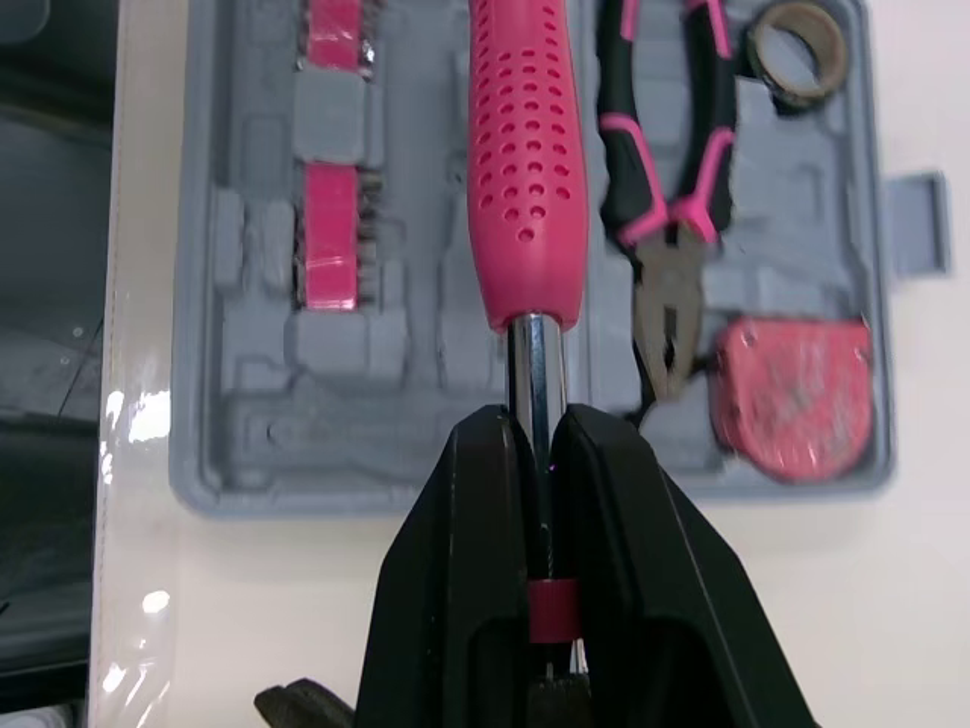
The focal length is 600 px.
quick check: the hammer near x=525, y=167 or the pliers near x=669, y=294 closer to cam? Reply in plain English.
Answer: Measured from the camera, the closer of the hammer near x=525, y=167 and the pliers near x=669, y=294 is the hammer.
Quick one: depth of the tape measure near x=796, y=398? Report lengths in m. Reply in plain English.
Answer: The image puts the tape measure near x=796, y=398 at a depth of 0.199 m.
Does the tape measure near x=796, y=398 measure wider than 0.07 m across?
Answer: no
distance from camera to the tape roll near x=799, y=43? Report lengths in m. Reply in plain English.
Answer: The distance between the camera and the tape roll near x=799, y=43 comes out to 0.225 m.
